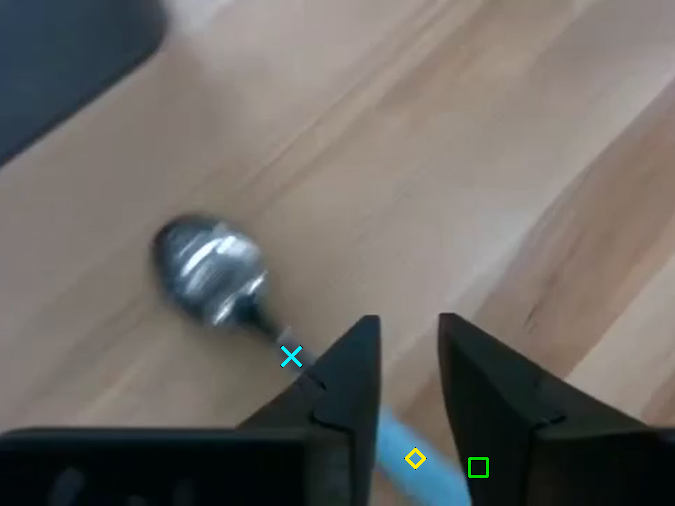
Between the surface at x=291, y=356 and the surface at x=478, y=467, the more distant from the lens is the surface at x=291, y=356.
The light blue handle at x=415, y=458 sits 13.7 cm from the camera.
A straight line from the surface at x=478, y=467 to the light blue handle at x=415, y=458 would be 6.7 cm long.
